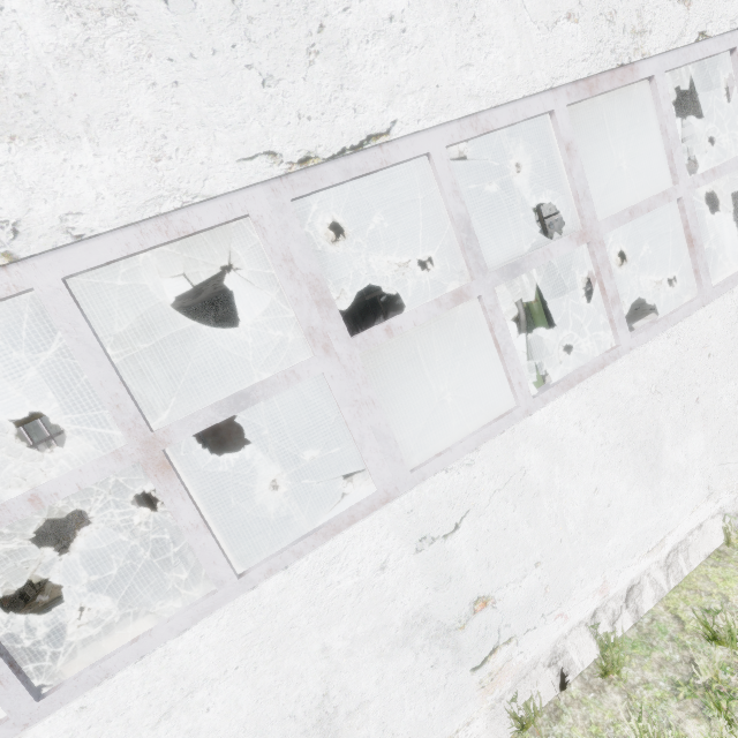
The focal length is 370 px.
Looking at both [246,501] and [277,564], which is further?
[246,501]

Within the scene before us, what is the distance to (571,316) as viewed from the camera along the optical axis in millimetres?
13891

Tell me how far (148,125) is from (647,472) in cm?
516

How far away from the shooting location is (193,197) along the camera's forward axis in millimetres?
2318

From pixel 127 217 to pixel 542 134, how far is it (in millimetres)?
16756

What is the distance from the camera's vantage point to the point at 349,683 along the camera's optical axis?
289 centimetres

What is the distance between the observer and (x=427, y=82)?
277 cm

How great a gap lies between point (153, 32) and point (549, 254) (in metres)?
3.23

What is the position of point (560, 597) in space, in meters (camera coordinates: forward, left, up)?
(3.54, -1.84, -2.20)

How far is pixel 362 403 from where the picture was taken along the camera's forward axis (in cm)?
281

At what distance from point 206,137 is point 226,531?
7.14 metres

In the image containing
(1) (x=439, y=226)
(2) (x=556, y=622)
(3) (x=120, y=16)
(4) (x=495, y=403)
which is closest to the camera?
(3) (x=120, y=16)

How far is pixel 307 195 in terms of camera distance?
8.58 ft

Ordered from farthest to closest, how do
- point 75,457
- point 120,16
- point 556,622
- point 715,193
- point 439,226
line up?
point 439,226 → point 75,457 → point 715,193 → point 556,622 → point 120,16

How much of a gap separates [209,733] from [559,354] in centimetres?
1176

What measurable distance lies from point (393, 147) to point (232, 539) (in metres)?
7.50

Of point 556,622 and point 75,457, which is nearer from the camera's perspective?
point 556,622

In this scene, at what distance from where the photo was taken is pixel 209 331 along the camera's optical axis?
62.6 feet

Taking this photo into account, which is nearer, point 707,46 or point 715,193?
point 707,46

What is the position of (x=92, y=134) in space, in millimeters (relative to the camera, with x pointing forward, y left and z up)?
(2131, 1595, 1355)

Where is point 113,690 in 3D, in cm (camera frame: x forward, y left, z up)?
(236, 163, -205)

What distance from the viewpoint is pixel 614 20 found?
329 centimetres

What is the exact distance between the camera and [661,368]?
149 inches
